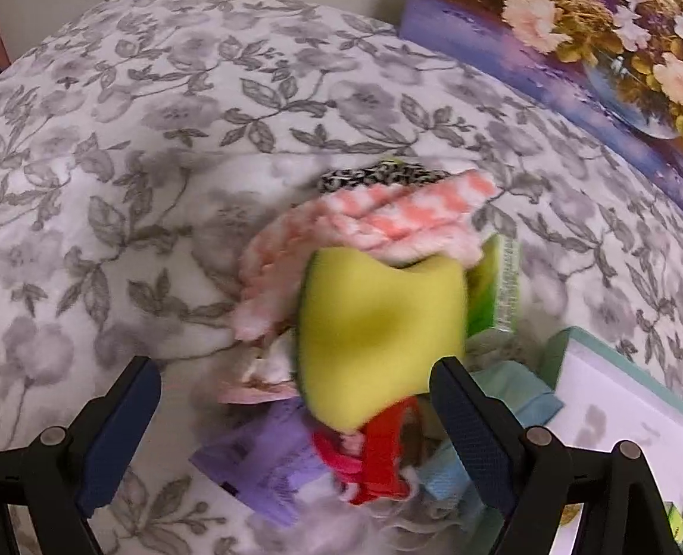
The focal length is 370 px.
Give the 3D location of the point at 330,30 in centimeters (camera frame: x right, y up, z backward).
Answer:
(-0.4, 29.6, -36.8)

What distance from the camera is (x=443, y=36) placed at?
0.36 metres

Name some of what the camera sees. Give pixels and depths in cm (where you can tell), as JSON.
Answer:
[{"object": "yellow sponge", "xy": [377, 334], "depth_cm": 14.6}, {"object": "green tissue pack", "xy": [496, 287], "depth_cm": 19.3}, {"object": "pink checked cloth", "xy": [371, 221], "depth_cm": 19.5}, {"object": "purple packet", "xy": [258, 465], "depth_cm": 15.2}, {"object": "tray", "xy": [651, 424]}]

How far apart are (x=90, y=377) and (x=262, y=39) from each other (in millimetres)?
380

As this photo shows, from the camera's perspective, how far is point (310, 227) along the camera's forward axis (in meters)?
0.20

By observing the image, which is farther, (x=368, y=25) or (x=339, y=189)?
(x=368, y=25)

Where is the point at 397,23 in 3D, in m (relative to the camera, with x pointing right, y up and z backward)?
(0.092, 0.354, -0.422)

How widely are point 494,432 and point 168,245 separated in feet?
0.72

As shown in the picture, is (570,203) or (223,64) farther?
(223,64)

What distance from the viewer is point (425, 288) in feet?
0.55

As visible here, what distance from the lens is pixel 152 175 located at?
0.24m

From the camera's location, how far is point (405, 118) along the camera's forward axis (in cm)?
31.0

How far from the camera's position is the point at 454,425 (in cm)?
9.5

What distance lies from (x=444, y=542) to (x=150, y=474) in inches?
6.92

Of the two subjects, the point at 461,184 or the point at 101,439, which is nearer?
the point at 101,439

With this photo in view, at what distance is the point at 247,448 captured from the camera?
156 mm

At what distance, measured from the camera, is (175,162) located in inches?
9.33

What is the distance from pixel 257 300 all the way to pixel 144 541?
0.16 m
